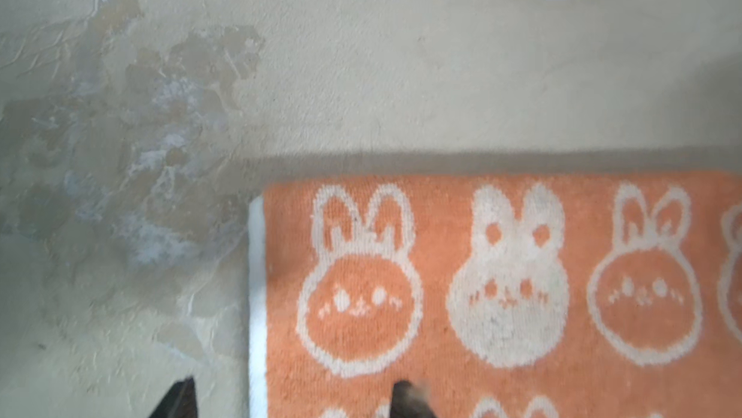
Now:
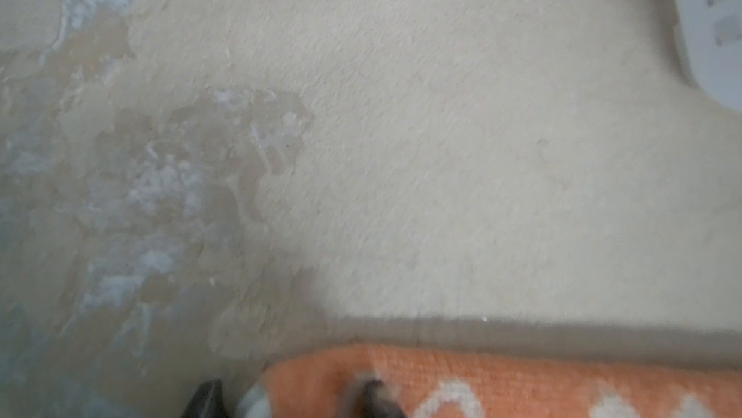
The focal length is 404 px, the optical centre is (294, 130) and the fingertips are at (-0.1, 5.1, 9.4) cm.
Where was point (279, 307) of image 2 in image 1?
[255, 160]
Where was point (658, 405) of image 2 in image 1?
[517, 188]
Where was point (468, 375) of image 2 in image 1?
[394, 180]
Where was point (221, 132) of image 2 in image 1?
[205, 56]
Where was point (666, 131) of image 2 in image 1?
[509, 21]
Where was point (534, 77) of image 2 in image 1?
out of view
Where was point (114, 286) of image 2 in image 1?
[149, 158]
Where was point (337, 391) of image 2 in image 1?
[302, 205]
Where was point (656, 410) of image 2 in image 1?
[515, 191]
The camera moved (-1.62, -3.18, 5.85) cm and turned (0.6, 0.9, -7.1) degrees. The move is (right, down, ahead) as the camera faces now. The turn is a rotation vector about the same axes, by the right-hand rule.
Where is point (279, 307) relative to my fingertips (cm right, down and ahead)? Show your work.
In image 1: (255, 160)
Lens distortion: small
Without the rotation = (255, 160) rotated by (-0.6, -0.9, 7.1) degrees = (245, 159)
Shift in y = 159 - 307 = -148 px
Pixels from centre = 159 - 130 = 29 px
Depth = (focal length * move down - pixels from centre * move ahead) / shift = (404 * (-3.18) - 29 * 5.85) / (-148) = (-1284.72 - 169.65) / (-148) = -1454.37 / (-148) = 9.8 cm
Right of the camera: about -0.3 cm
Down from the camera: about 4.0 cm
Offset = (right, down, depth) - fingertips = (-0.3, 4.0, 9.8) - (-0.1, 5.1, 9.4) = (-0.2, -1.1, 0.4) cm
Between the fingers? maybe
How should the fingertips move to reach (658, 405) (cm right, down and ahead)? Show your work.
In image 1: (517, 188)
Lens distortion: small
Without the rotation = (517, 188) rotated by (-0.6, -0.9, 7.1) degrees = (500, 218)
Shift in y = 218 - 405 = -187 px
Pixels from centre = 218 - 130 = 88 px
Depth = (focal length * move down - pixels from centre * move ahead) / shift = (404 * (-3.18) - 88 * 5.85) / (-187) = (-1284.72 - 514.8) / (-187) = -1799.52 / (-187) = 9.6 cm
Right of the camera: about 8.7 cm
Down from the camera: about 6.1 cm
Offset = (right, down, depth) - fingertips = (8.7, 6.1, 9.6) - (-0.1, 5.1, 9.4) = (8.8, 1.0, 0.2) cm
Between the fingers? no
